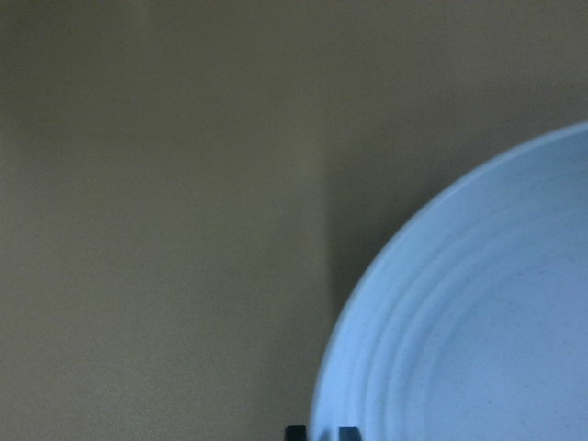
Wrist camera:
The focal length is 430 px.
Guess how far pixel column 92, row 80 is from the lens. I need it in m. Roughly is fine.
~0.17 meters
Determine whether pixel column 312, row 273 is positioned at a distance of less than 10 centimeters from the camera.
No
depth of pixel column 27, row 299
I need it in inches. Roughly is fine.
~7 inches
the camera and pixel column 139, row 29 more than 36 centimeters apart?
No
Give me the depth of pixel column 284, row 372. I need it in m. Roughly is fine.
~0.17 meters
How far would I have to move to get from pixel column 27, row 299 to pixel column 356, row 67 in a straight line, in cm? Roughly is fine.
~16 centimeters
